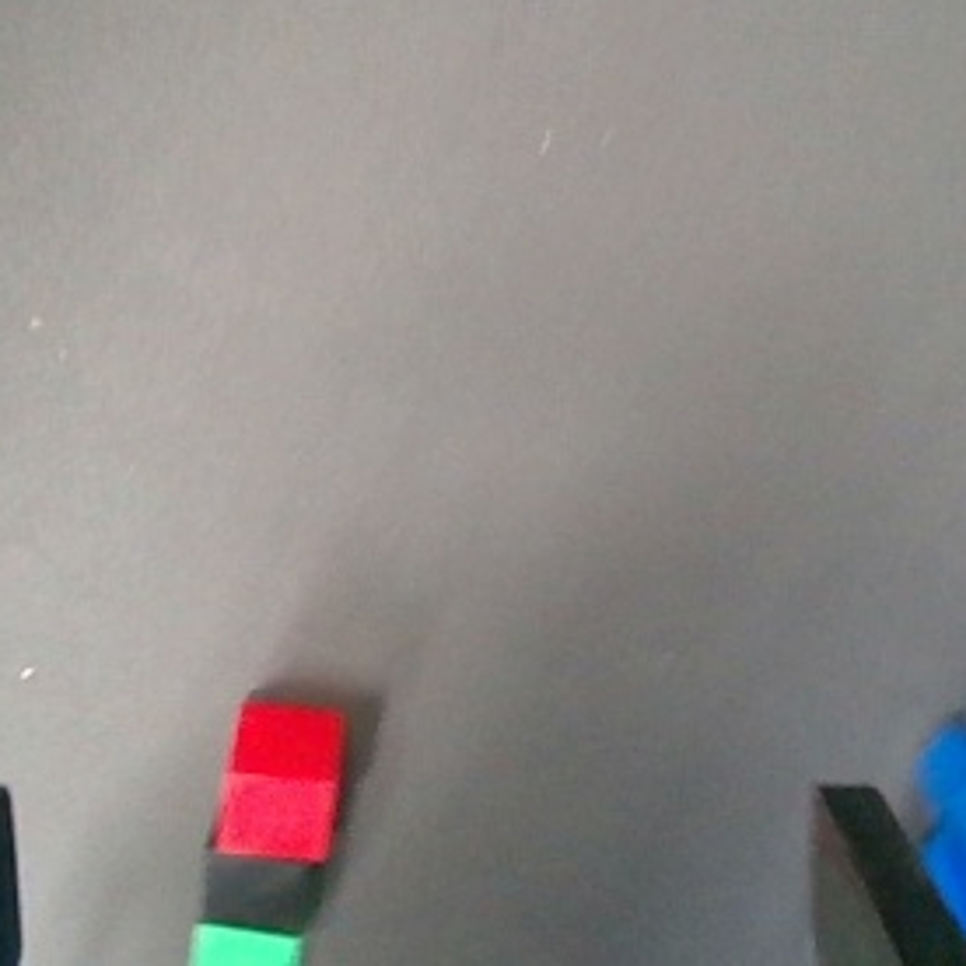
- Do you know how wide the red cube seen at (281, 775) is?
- 3.7 cm
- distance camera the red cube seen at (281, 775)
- 43.1 cm
